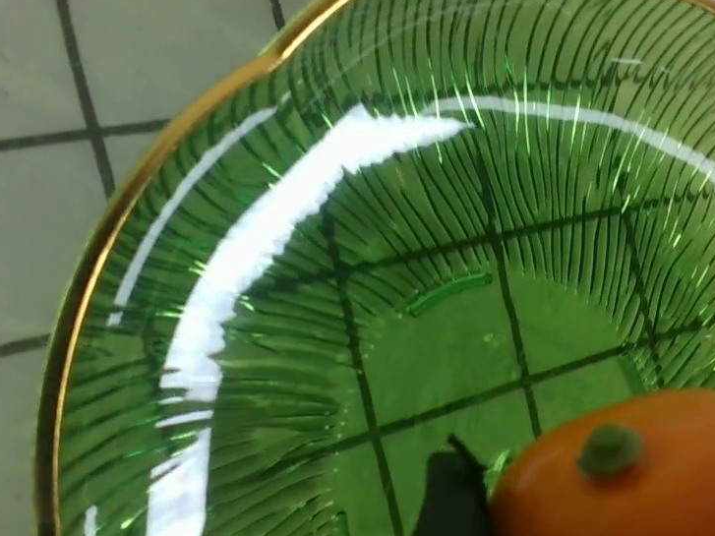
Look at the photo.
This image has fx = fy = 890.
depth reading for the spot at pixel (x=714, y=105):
25.8 cm
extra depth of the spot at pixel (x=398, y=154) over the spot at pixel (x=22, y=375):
4.2 cm
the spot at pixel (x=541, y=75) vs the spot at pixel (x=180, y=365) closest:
the spot at pixel (x=180, y=365)
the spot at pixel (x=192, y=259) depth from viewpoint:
18.8 cm
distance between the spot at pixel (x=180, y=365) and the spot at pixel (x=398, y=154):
7.9 cm
